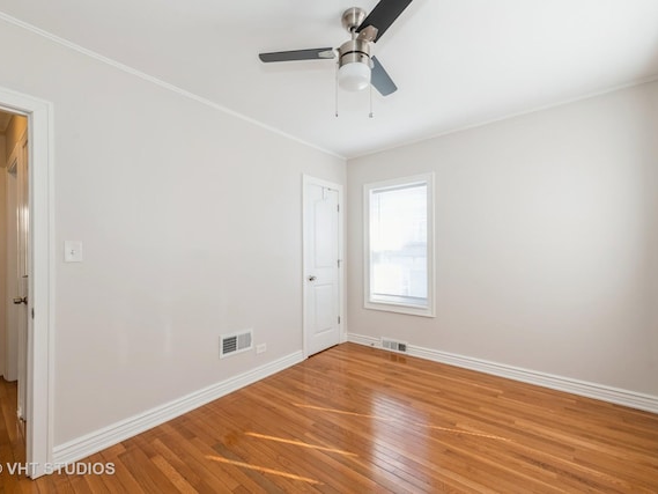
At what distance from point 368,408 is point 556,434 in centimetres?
131

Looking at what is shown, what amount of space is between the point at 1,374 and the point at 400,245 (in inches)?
181

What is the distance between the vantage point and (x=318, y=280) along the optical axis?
3.83 meters

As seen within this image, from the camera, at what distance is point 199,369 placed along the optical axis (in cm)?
253

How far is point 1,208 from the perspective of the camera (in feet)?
9.80

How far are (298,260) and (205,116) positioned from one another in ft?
5.81

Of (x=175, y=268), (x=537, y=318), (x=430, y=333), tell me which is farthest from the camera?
(x=430, y=333)

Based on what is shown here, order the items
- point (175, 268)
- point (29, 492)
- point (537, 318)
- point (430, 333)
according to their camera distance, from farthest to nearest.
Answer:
1. point (430, 333)
2. point (537, 318)
3. point (175, 268)
4. point (29, 492)

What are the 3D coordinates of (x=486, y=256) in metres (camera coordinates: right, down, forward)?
(1.65, 0.10, 3.21)

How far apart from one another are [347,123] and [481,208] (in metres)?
1.68

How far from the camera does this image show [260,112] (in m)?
2.87

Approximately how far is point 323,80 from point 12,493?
318 cm

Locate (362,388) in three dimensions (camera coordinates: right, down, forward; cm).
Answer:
(31, 133, 283)

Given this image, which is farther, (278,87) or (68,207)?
(278,87)

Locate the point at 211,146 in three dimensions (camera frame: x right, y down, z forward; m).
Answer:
(-1.06, -0.90, 2.65)

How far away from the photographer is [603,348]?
2625mm

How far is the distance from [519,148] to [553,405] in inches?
91.5

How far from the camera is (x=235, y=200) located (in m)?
2.84

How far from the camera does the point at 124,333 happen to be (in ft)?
6.78

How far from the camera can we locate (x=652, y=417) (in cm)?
237

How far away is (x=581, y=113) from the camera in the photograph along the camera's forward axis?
2699 mm

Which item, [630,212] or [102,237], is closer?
[102,237]

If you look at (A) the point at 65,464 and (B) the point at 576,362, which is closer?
(A) the point at 65,464
